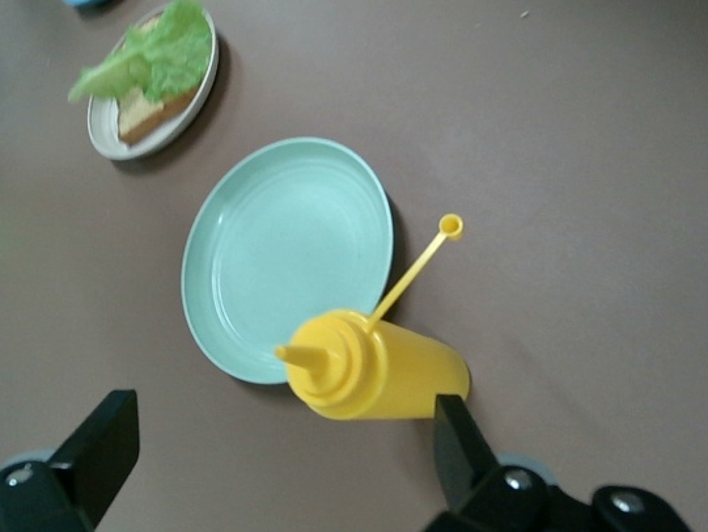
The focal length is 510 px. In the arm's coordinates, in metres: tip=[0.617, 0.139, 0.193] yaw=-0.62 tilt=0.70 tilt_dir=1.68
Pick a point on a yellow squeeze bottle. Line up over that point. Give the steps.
Yellow squeeze bottle: at (354, 364)
Spot straight below the gripper: (365, 407)
Error right in the image ≈ 0.002 m
Error up in the image ≈ 0.016 m
Image right, in the arm's axes = (cos(yaw), sin(yaw)) = (cos(-0.62), sin(-0.62)) = (0.814, -0.581)
Image up, in the arm's axes = (-sin(yaw), cos(yaw)) = (0.581, 0.814)
Move = error right × image right + error up × image up = 0.002 × (0.814, -0.581) + 0.016 × (0.581, 0.814) = (0.011, 0.012) m
Target = tip + move = (0.617, 0.139) + (0.011, 0.012) = (0.628, 0.151) m
Length of the move = √(0.011² + 0.012²) = 0.016 m
Lined up already (within 0.02 m)? 0.016 < 0.02, so yes
